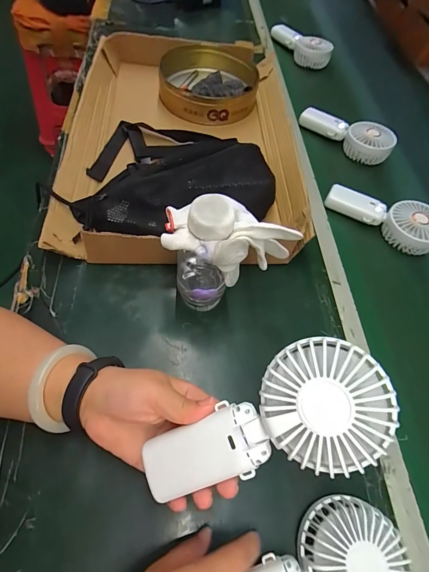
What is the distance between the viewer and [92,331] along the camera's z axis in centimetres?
36.7

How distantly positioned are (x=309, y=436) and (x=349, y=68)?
1.07 metres

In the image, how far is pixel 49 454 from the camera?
11.98 inches

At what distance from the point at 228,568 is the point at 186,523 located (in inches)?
2.64

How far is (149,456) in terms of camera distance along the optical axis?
0.24m

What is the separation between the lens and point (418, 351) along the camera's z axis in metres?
0.50

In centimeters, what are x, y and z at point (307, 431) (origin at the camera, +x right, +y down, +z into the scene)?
(5.9, 9.1, 19.6)

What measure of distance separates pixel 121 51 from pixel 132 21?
0.664 ft

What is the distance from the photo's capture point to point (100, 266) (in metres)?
0.41

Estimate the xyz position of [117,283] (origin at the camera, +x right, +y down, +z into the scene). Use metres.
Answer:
(-0.125, -0.003, 0.403)

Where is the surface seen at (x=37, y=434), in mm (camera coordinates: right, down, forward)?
(-175, 146, 308)

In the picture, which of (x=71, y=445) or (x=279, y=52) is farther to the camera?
(x=279, y=52)

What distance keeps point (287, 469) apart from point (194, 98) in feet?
1.89

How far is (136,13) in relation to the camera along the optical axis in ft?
2.47

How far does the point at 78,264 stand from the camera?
407 millimetres

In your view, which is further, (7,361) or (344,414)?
(7,361)

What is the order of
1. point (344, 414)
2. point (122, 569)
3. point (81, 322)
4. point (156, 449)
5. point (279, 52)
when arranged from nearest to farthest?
1. point (344, 414)
2. point (156, 449)
3. point (122, 569)
4. point (81, 322)
5. point (279, 52)

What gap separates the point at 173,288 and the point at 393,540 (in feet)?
1.07

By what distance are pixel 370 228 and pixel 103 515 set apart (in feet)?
1.74

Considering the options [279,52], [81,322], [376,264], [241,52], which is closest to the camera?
[81,322]

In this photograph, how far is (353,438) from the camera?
0.19 metres

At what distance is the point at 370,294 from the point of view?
1.777ft

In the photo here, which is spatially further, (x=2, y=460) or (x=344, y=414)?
(x=2, y=460)
